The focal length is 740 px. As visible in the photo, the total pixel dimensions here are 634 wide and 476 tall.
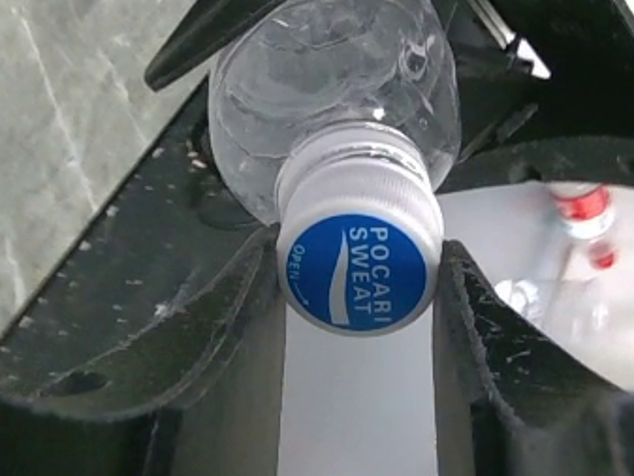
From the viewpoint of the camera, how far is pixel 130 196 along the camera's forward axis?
14.57 inches

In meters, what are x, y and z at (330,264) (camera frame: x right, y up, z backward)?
(0.003, -0.004, -0.128)

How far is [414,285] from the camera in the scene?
0.13m

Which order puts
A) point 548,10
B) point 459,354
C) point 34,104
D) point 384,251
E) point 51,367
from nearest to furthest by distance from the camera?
point 459,354 < point 384,251 < point 548,10 < point 34,104 < point 51,367

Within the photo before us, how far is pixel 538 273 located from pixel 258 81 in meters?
0.71

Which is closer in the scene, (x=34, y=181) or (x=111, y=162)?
(x=34, y=181)

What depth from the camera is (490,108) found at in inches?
7.92

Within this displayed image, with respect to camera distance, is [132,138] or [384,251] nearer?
[384,251]

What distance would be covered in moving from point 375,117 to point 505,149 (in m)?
0.04

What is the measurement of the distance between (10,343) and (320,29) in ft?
0.75

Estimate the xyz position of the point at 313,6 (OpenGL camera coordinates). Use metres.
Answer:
(-0.001, 0.055, -0.171)

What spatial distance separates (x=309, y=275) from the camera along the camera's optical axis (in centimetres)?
13.0

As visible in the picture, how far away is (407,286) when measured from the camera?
0.13 metres

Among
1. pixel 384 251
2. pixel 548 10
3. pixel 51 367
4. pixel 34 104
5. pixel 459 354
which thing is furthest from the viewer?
pixel 51 367

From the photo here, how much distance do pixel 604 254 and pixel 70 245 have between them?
2.346 ft

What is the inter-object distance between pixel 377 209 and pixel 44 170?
0.806ft

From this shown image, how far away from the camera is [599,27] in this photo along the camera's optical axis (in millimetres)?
151

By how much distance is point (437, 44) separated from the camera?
0.566ft

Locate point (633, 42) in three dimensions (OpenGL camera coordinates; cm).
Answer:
(6.6, 4.1, -14.5)

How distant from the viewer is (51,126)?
1.092 feet

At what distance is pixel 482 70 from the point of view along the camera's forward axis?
217 millimetres

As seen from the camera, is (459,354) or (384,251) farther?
(384,251)
